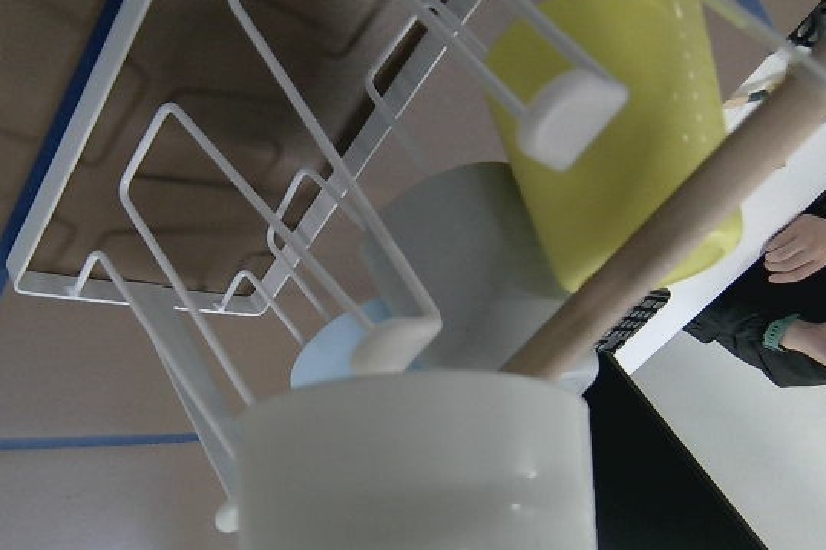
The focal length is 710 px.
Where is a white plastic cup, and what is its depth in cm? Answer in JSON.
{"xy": [419, 543], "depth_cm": 9.2}
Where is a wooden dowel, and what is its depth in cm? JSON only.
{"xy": [803, 103], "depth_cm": 15.4}
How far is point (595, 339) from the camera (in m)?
0.189
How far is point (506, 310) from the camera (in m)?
0.241
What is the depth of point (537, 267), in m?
0.242
